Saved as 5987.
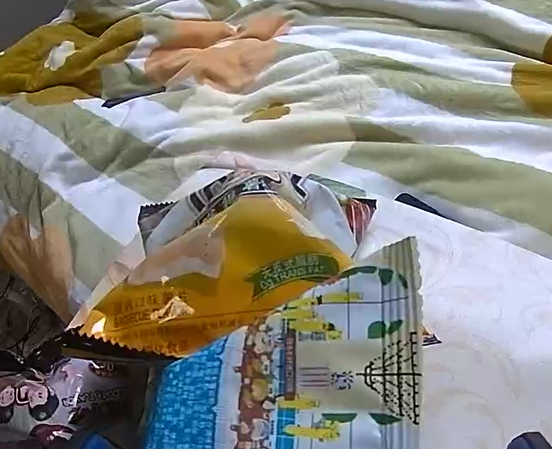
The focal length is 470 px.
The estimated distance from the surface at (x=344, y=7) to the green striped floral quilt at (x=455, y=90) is twelve inches.
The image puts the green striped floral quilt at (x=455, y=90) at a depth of twenty inches.
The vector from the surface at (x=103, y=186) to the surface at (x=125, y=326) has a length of twenty-two inches.
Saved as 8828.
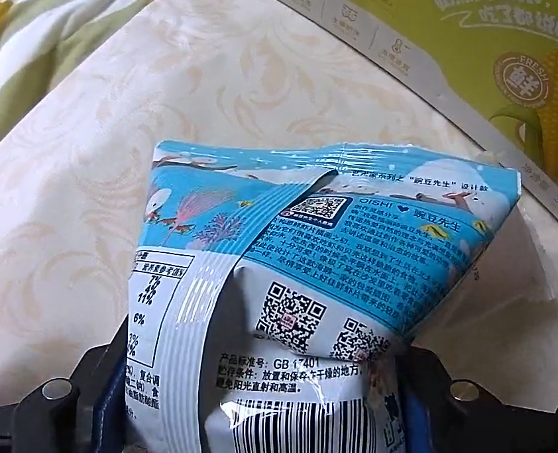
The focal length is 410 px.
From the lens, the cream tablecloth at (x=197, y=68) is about eight inches away.
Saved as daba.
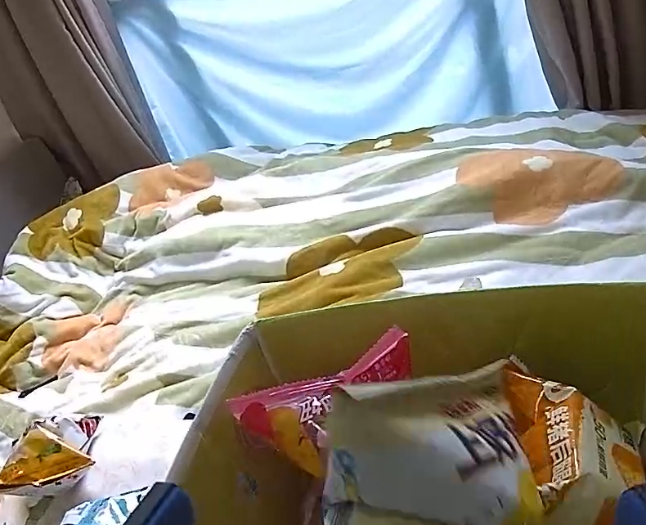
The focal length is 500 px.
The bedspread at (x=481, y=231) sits thirty-two inches from the camera.
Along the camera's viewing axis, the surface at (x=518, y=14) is forty-seven inches out.
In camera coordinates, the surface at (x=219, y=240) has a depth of forty-two inches.
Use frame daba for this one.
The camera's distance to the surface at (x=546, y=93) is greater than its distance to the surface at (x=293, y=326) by thirty-nine inches.
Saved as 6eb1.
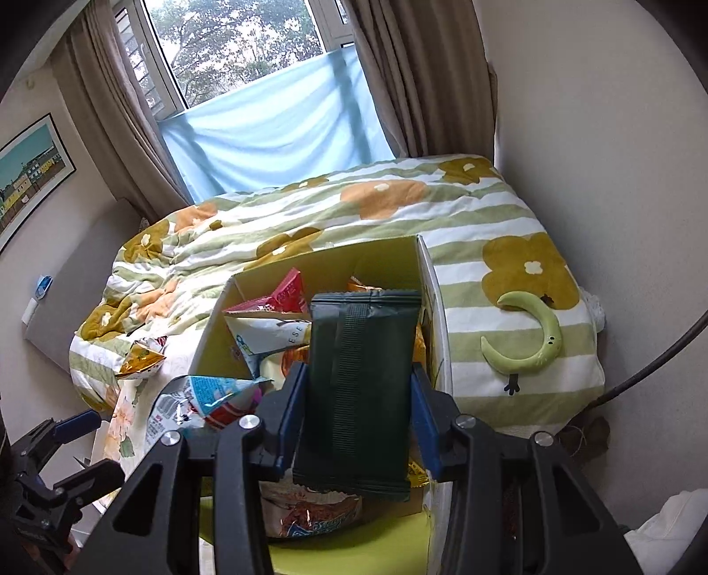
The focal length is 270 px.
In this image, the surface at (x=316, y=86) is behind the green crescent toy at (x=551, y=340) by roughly twenty-four inches.
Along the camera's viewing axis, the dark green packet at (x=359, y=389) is four inches out.
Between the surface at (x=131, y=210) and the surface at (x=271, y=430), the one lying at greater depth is the surface at (x=131, y=210).
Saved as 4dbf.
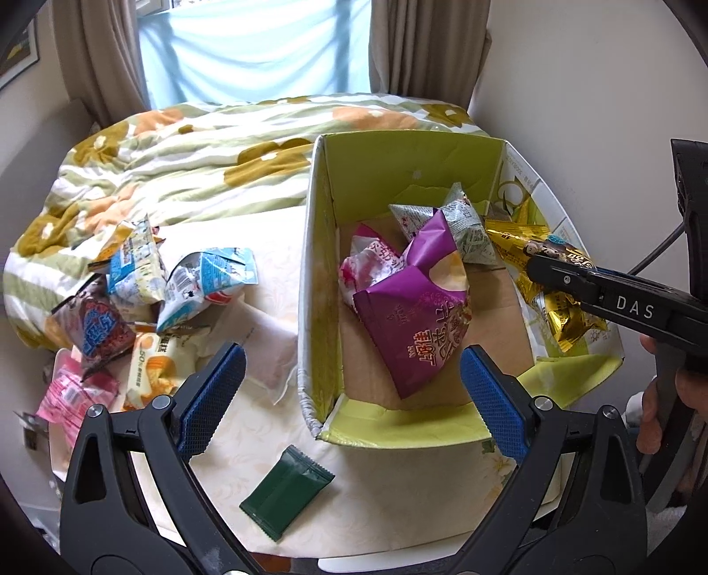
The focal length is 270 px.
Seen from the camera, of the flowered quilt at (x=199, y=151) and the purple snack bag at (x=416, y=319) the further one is the flowered quilt.
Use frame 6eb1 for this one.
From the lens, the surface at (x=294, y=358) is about eight inches away.
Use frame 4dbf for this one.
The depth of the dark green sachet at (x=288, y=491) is seven inches.
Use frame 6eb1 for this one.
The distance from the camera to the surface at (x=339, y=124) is forty-eight inches.
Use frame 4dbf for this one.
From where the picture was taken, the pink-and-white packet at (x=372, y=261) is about eleven inches away.
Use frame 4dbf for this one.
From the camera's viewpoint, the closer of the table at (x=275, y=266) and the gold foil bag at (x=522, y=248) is the gold foil bag.
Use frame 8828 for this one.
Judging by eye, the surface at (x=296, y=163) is four inches from the camera.
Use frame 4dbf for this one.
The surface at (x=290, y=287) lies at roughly thirteen inches from the camera.
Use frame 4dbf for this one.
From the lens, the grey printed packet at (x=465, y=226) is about eleven inches away.
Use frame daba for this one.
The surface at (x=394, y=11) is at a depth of fifty-one inches.
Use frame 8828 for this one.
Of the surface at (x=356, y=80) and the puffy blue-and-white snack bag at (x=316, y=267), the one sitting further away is the surface at (x=356, y=80).
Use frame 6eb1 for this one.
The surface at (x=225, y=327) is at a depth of twelve inches.
